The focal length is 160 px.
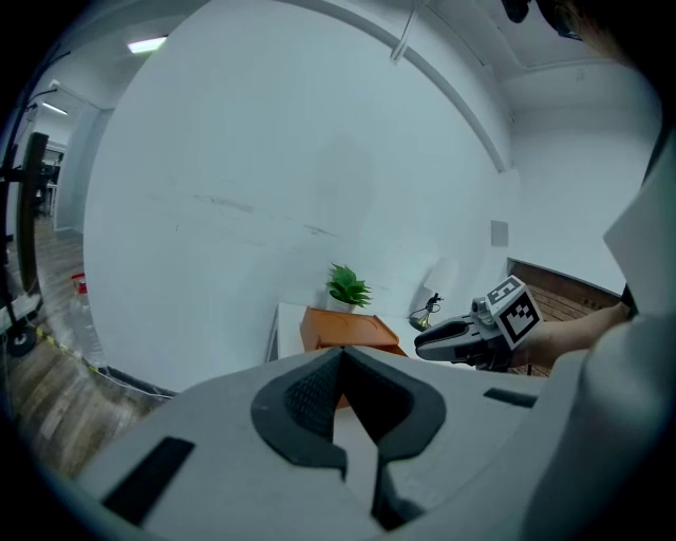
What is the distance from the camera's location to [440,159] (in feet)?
2.121

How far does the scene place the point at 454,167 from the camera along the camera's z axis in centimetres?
69.5

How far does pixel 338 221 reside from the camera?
55.8 centimetres

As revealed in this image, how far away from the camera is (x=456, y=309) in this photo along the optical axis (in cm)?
105.2

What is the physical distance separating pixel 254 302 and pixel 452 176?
114.3cm

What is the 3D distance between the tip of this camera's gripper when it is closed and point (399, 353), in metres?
0.367

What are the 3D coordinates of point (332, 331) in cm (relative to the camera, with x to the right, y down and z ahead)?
(-1.7, 15.2, 37.5)

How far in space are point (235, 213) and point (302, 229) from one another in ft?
0.735

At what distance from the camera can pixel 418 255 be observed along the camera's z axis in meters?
0.743

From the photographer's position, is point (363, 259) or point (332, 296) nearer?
point (332, 296)

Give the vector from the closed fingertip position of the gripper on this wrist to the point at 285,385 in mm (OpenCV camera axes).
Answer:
(-30, -6, -55)

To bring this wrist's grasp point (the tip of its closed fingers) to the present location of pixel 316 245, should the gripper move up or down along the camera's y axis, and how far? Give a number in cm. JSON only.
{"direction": "up", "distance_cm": 13.6}

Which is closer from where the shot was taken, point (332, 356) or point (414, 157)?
point (332, 356)

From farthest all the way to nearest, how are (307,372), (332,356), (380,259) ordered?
1. (380,259)
2. (332,356)
3. (307,372)

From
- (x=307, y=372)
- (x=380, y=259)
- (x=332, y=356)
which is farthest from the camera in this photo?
(x=380, y=259)

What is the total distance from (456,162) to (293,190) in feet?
3.039

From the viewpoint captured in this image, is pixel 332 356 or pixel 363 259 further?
pixel 363 259

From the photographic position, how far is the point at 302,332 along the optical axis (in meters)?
0.419

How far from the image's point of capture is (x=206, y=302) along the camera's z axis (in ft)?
1.513

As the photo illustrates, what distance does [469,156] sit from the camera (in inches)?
28.54

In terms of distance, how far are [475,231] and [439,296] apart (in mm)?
632

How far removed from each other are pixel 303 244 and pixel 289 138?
1.181 feet

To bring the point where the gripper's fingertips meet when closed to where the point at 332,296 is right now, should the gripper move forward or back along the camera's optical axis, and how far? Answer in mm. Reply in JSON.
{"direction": "forward", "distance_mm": 410}

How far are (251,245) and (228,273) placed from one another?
0.404ft

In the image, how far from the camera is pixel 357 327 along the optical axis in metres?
0.437

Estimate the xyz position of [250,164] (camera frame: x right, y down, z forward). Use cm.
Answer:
(-27.4, -32.6, 40.7)

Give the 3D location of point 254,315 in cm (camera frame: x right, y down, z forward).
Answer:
(-31.1, 17.0, 53.2)
